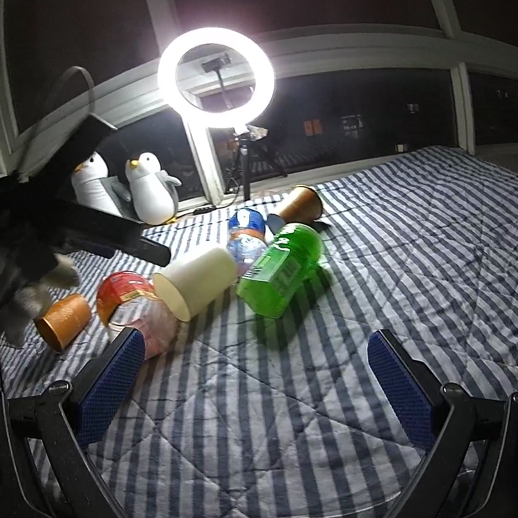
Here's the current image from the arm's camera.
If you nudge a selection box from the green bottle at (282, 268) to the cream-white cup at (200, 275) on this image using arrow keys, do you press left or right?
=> left
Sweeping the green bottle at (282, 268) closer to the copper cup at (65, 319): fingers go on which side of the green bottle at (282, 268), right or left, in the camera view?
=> right
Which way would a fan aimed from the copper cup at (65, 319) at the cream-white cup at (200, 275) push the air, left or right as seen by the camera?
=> right
